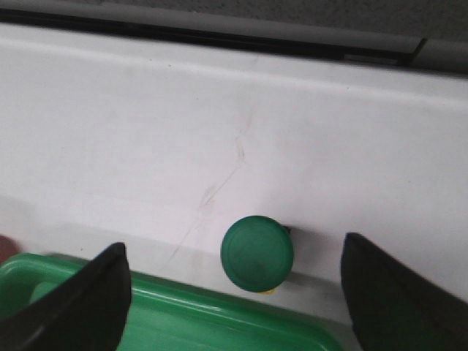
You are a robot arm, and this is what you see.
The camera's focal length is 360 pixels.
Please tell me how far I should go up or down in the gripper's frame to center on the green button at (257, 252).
down: 0.037 m
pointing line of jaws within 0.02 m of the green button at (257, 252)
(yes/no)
no
